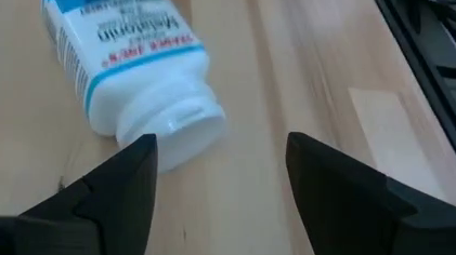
To bring the tool in line with the bottle, nudge it left.
Aiming the tool tip at the white cap without moving forward requires 1.5 cm to the left and 0.8 cm up.
The z-distance from the camera to the white cap is 11.7 cm.
